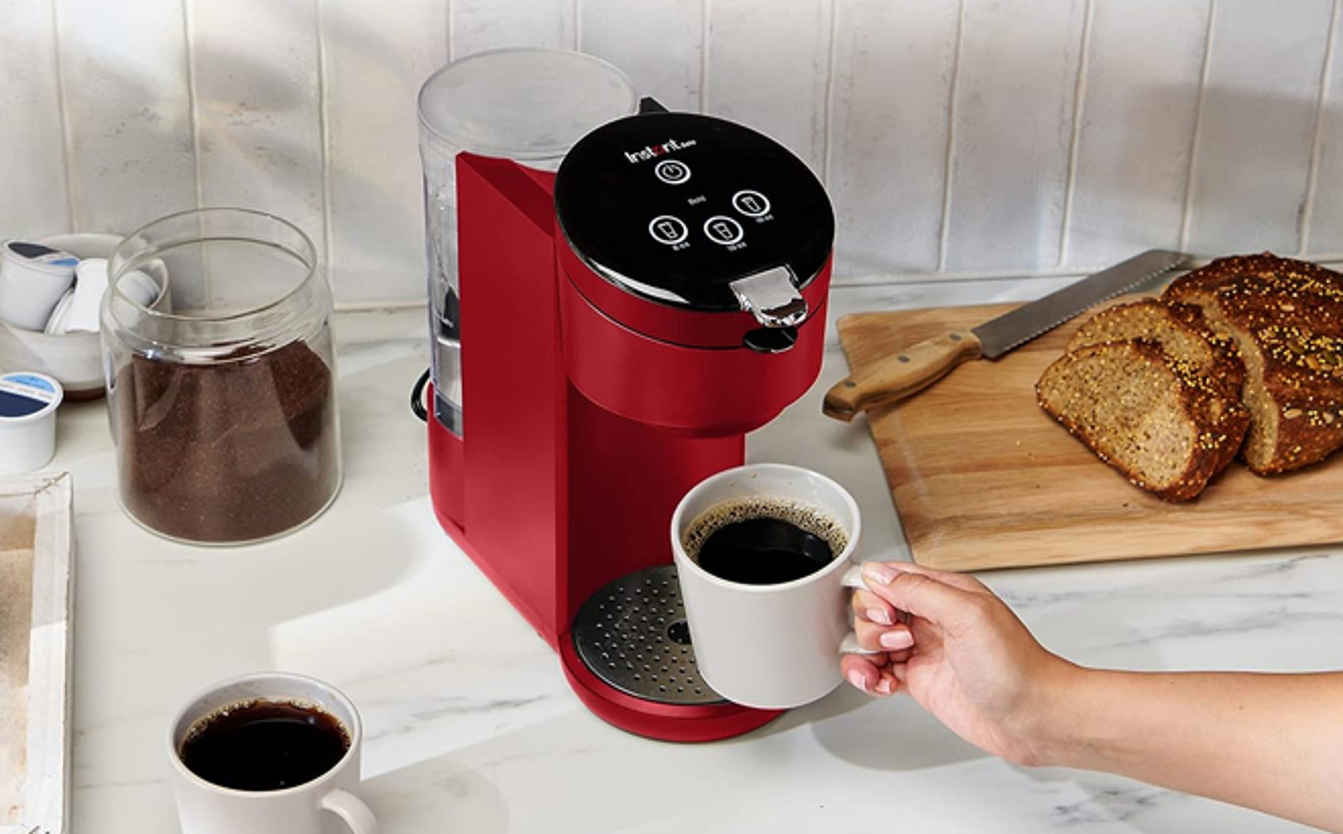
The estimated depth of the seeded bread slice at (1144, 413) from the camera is 1.42m.
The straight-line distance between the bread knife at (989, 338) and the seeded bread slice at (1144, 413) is 0.13m.
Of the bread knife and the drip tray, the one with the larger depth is the bread knife.
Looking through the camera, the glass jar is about 1.33m away.
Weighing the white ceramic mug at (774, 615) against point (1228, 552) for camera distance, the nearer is the white ceramic mug at (774, 615).
